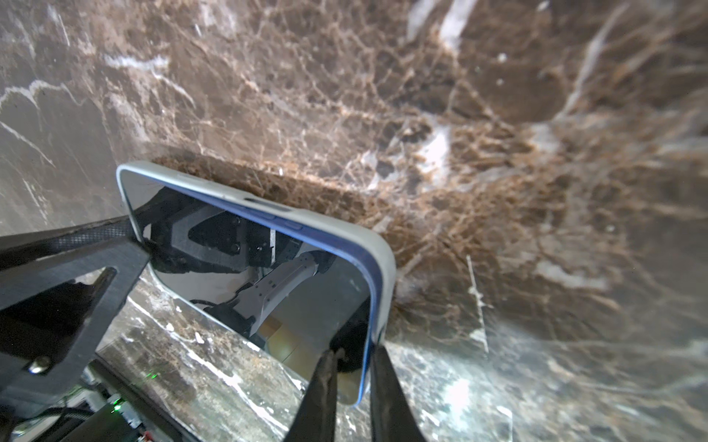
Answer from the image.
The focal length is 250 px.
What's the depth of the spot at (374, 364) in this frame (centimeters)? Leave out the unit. 8.1
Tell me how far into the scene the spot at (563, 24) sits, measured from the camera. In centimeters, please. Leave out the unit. 5.1
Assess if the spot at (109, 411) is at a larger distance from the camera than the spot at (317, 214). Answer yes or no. Yes.
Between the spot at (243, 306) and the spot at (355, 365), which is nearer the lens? spot at (355, 365)
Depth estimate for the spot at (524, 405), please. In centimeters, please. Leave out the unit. 8.6
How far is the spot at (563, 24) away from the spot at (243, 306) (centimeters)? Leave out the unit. 14.4
